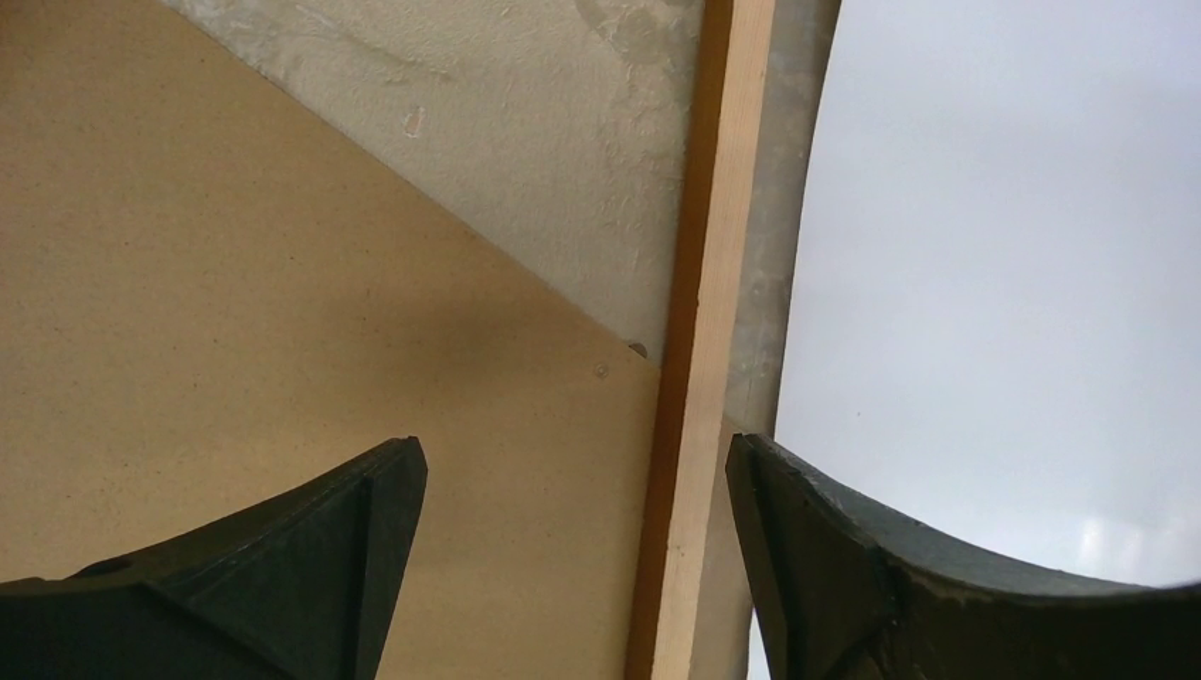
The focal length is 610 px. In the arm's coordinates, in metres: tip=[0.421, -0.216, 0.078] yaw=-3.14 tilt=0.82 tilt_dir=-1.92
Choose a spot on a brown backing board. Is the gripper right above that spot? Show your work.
Brown backing board: at (264, 318)
Spot straight below the gripper: (525, 408)
Gap right in the image ≈ -0.076 m
Gap up in the image ≈ 0.030 m
Image right, in the arm's axes = (cos(yaw), sin(yaw)) = (cos(-3.14), sin(-3.14)) = (-1.000, -0.002)
Image up, in the arm's axes = (-sin(yaw), cos(yaw)) = (0.002, -1.000)
Move = gap right × image right + gap up × image up = -0.076 × (-1.000, -0.002) + 0.030 × (0.002, -1.000) = (0.076, -0.030) m
Target = tip + move = (0.421, -0.216) + (0.076, -0.030) = (0.497, -0.246) m
Distance to move = √(0.076² + (-0.030)²) = 0.082 m
Lined up (within 0.02 m)? 0.082 ≥ 0.02, so no
